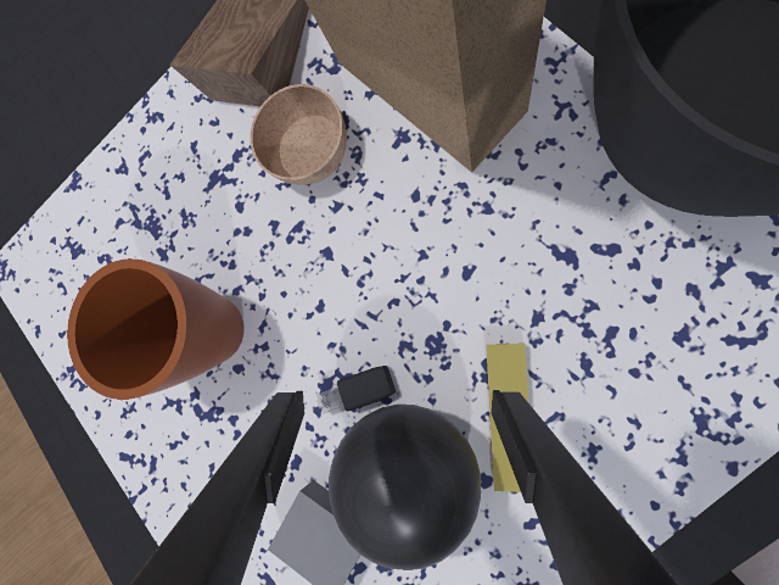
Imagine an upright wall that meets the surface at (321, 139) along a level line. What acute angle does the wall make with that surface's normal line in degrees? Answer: 0 deg
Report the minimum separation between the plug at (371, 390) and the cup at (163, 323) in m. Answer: 0.058 m
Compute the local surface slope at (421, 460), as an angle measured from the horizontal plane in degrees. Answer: 37 deg
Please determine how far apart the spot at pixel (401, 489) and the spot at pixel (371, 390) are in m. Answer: 0.072 m
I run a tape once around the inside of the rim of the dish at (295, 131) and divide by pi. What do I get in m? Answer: 0.055 m
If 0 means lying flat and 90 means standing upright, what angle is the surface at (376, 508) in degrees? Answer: 9 deg
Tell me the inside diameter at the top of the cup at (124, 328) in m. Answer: 0.059 m
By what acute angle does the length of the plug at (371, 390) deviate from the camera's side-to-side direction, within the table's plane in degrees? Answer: 19 deg
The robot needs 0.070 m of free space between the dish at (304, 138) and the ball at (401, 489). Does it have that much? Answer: yes
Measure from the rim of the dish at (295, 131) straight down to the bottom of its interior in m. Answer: 0.023 m
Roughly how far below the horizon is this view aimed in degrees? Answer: 76 deg
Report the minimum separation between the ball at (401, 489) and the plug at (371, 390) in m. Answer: 0.010 m
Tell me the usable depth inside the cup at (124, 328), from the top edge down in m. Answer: 0.069 m
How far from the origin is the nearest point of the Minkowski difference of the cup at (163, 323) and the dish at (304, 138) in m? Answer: 0.074 m
